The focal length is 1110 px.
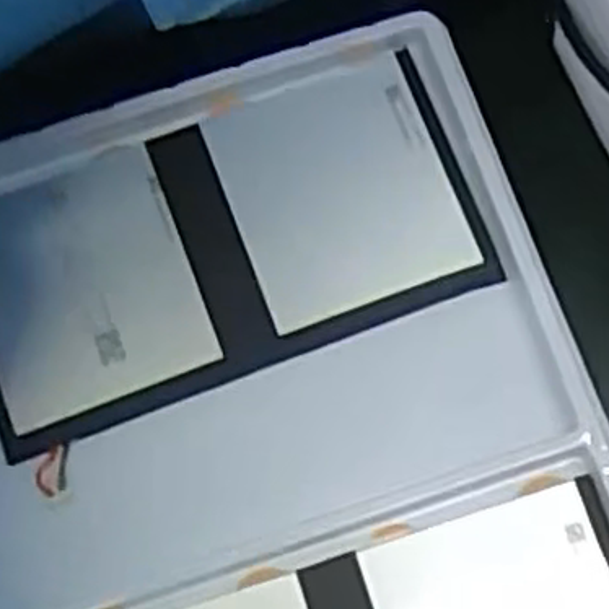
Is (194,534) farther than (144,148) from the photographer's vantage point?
No

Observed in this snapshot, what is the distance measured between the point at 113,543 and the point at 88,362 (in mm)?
61

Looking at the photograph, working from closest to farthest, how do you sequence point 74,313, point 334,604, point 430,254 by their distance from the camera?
point 334,604 < point 74,313 < point 430,254

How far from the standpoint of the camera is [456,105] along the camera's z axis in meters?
0.390

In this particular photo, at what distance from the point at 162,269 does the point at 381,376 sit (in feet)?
0.272

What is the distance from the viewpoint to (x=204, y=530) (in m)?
0.355

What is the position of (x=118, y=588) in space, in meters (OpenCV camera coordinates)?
(-0.059, 0.090, 0.349)

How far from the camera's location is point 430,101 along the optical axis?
39.1 cm

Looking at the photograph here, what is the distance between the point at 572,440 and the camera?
0.350 metres

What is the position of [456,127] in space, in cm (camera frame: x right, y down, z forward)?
(5.3, -6.1, 38.8)

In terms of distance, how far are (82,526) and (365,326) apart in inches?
4.48

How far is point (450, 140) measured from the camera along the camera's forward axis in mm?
387

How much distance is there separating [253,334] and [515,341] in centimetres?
8.7

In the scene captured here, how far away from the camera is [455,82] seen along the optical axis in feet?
1.286

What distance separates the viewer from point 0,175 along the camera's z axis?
39.2 centimetres

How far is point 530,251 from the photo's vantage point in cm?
37.5

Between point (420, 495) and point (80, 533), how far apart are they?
0.110m

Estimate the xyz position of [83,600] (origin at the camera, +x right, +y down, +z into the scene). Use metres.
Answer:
(-0.070, 0.093, 0.347)

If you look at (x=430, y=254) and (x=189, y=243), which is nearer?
(x=189, y=243)

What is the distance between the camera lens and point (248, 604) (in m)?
0.343

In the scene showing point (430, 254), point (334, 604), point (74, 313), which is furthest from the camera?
point (430, 254)
